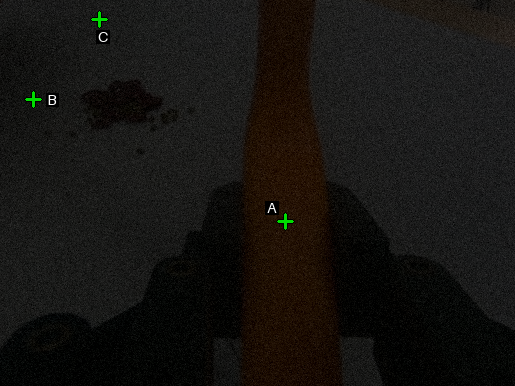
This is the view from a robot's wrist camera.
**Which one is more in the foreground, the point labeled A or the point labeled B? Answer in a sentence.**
The closer one is the point labeled A.

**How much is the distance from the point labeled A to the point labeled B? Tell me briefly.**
About 278 millimetres.

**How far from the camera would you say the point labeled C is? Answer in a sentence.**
I'd estimate 349 millimetres.

